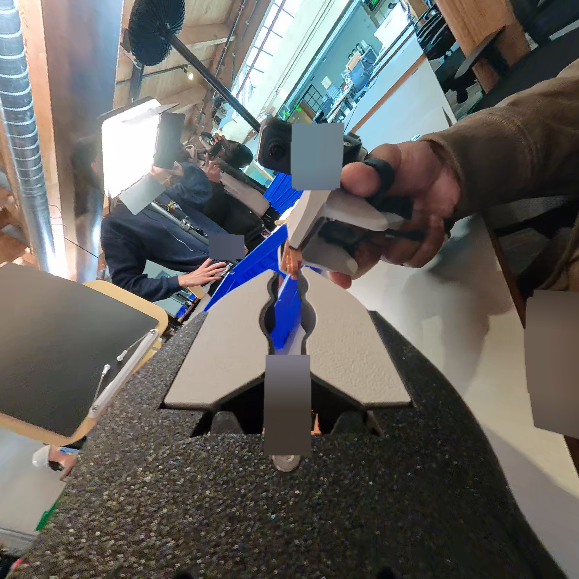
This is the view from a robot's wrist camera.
Now determine: the spot at (x=351, y=15) or the spot at (x=407, y=95), which is farther from the camera?
spot at (x=351, y=15)
Now determine: the spot at (x=194, y=300) or the spot at (x=260, y=285), which is farther from the camera?
spot at (x=194, y=300)
Now determine: the spot at (x=89, y=68) or the spot at (x=78, y=202), which is farther from the camera?
spot at (x=78, y=202)
how far is it the spot at (x=137, y=78) to the spot at (x=351, y=15)
[m] Leave out the unit.
4.35
Give the depth of the spot at (x=137, y=78) relative to the camera. [m] Leave out the unit.
3.14
